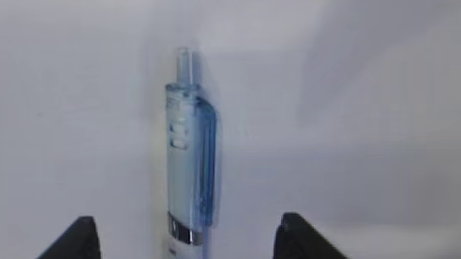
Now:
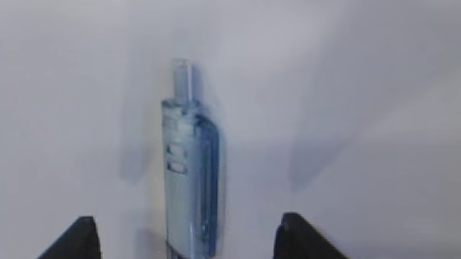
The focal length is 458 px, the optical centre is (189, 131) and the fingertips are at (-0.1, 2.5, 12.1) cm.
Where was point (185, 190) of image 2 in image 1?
[186, 165]
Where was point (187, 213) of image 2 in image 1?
[187, 185]
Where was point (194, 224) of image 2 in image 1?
[193, 195]
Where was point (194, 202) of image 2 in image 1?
[193, 175]
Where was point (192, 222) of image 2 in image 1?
[191, 193]
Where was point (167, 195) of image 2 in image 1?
[169, 170]
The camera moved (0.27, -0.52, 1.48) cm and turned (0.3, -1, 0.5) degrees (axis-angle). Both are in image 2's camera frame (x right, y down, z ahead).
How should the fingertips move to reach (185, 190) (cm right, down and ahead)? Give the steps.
Same point in image 1: (186, 165)
Lens distortion: small
With the camera's turn undone = (186, 165) rotated by (-0.3, 1, -0.5) degrees = (194, 167)
Shift in y = 167 - 190 = -23 px
Pixels from centre = 167 - 131 = 36 px
Depth = (focal length · move down - pixels from centre · move ahead) / shift = (458 · (-0.52) - 36 · 1.48) / (-23) = (-238.16 - 53.28) / (-23) = -291.44 / (-23) = 12.7 cm
Right of the camera = (x - centre x) · depth / focal length = (185 - 189) · 12.7 / 458 = -0.1 cm
Down from the camera = (y - centre y) · depth / focal length = (190 - 131) · 12.7 / 458 = 1.6 cm
Offset = (right, down, depth) - fingertips = (-0.1, 1.6, 12.7) - (-0.1, 2.5, 12.1) = (0.0, -0.9, 0.6) cm
Would the fingertips close on that exact spot? maybe
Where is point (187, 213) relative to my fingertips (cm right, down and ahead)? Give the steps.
Same point in image 1: (187, 185)
Lens distortion: small
With the camera's turn undone = (187, 185) rotated by (-0.3, 1, -0.5) degrees = (195, 187)
Shift in y = 187 - 213 = -26 px
Pixels from centre = 187 - 131 = 56 px
Depth = (focal length · move down - pixels from centre · move ahead) / shift = (458 · (-0.52) - 56 · 1.48) / (-26) = (-238.16 - 82.88) / (-26) = -321.04 / (-26) = 12.3 cm
Right of the camera = (x - centre x) · depth / focal length = (187 - 189) · 12.3 / 458 = -0.1 cm
Down from the camera = (y - centre y) · depth / focal length = (213 - 131) · 12.3 / 458 = 2.2 cm
Offset = (right, down, depth) - fingertips = (-0.1, 2.2, 12.3) - (-0.1, 2.5, 12.1) = (0.0, -0.3, 0.2) cm
Would the fingertips close on that exact spot? yes
